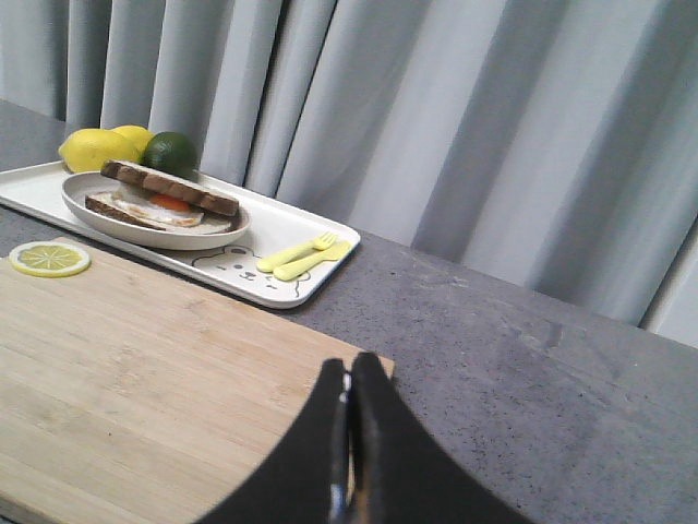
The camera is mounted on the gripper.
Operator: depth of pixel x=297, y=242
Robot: 66.8 cm
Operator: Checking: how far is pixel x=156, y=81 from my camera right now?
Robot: 81.5 cm
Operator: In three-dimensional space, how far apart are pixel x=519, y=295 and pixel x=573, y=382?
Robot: 19.1 cm
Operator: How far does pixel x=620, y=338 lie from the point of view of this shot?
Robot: 66.7 cm
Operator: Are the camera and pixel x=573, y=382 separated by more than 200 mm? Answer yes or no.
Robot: Yes
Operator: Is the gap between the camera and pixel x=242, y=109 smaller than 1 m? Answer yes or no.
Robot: Yes
